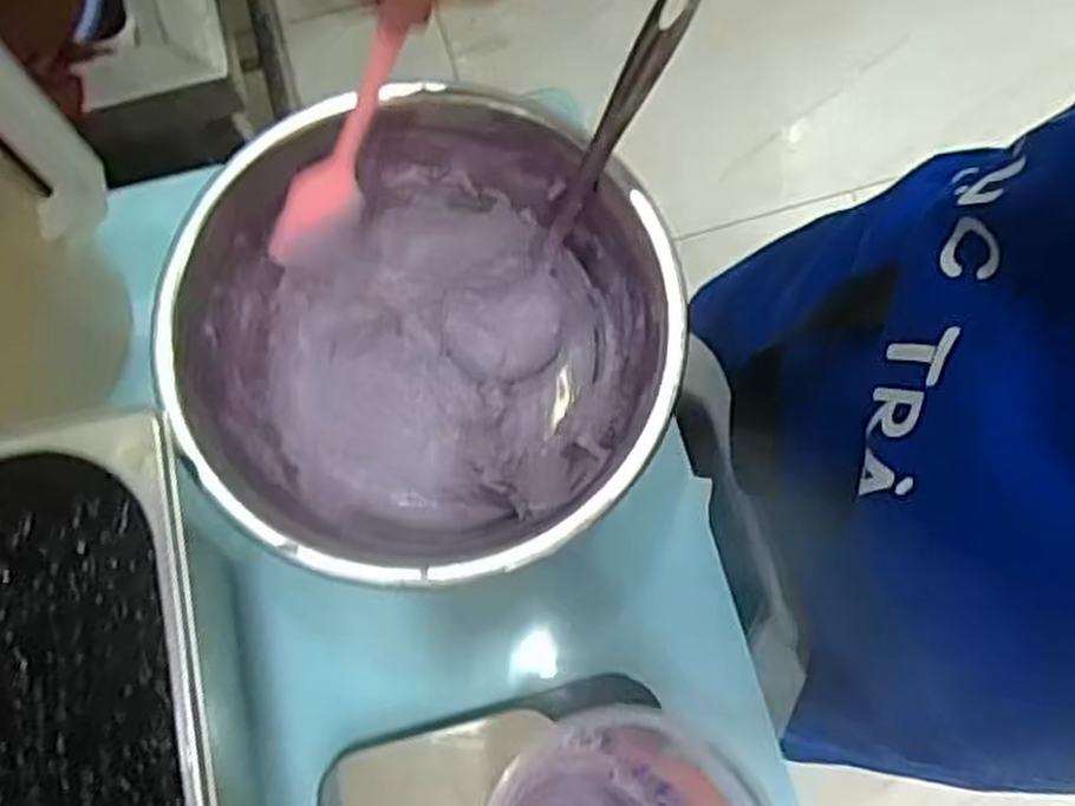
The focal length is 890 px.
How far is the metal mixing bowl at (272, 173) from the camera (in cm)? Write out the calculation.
Edge pixels: (153, 335), (688, 335)
Physical size ≈ 30.8 cm
Size in the image = 688 − 153 = 535 px
Depth = focal length × physical size ÷ size in the image = 890 × 30.8 ÷ 535 = 51.2 cm
